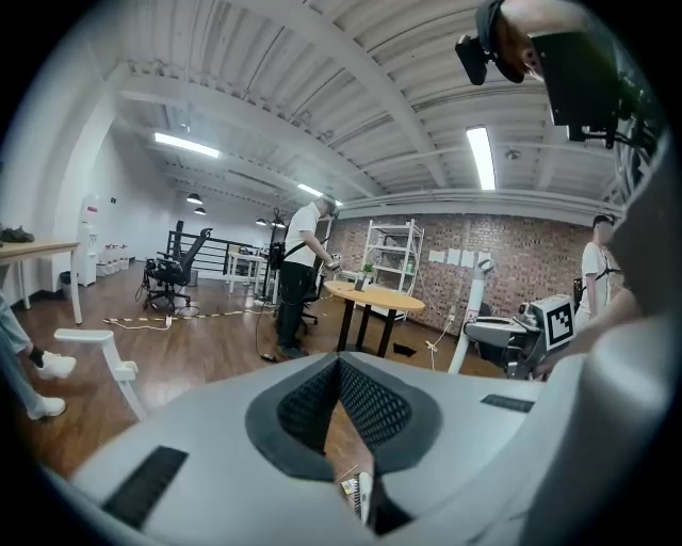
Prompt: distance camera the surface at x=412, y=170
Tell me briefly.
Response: 3.07 meters.

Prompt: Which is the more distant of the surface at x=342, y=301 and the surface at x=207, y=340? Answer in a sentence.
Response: My answer is the surface at x=342, y=301.

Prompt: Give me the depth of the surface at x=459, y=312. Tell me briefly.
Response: Estimated at 3.09 meters.

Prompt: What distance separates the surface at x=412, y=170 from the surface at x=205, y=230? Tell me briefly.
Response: approx 4.20 meters

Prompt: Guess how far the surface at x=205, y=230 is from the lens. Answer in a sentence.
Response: I'd estimate 2.07 meters.

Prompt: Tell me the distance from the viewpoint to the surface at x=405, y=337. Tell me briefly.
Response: Around 2.80 meters.

